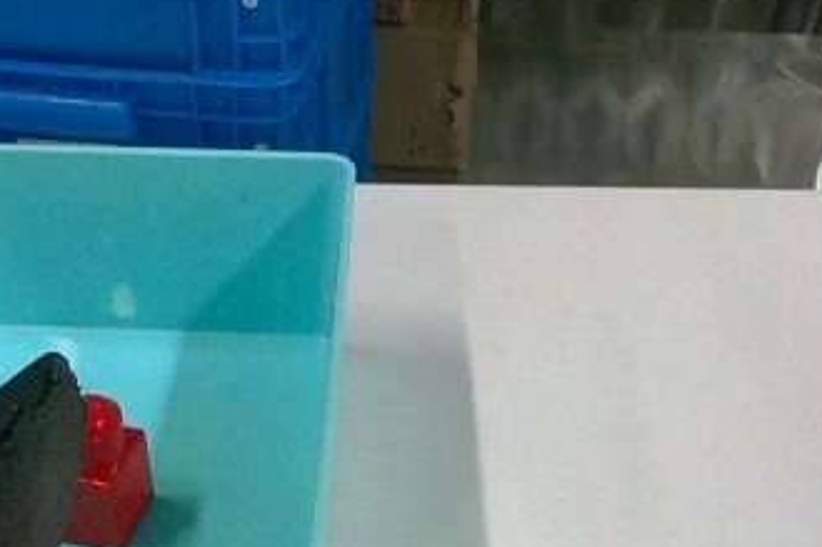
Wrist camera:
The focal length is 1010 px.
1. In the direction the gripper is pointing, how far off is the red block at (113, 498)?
approx. 180 millimeters
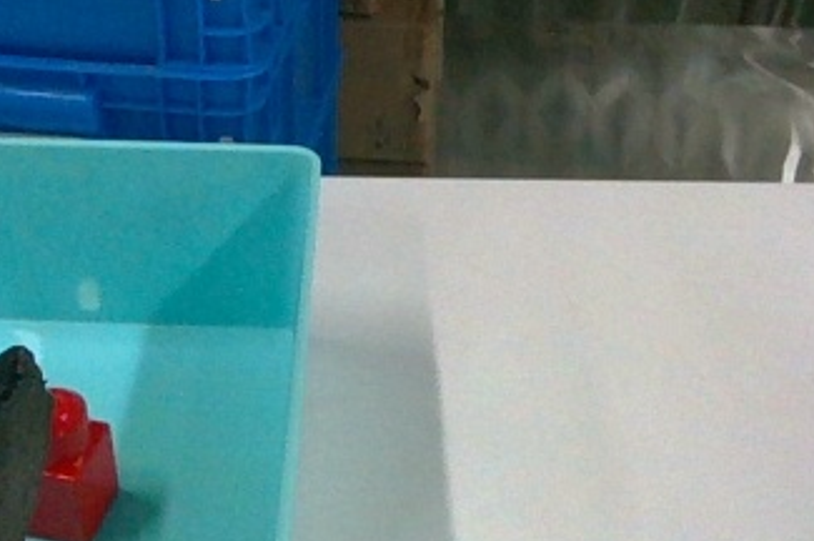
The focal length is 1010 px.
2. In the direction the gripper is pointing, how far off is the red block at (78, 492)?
approx. 181 millimeters
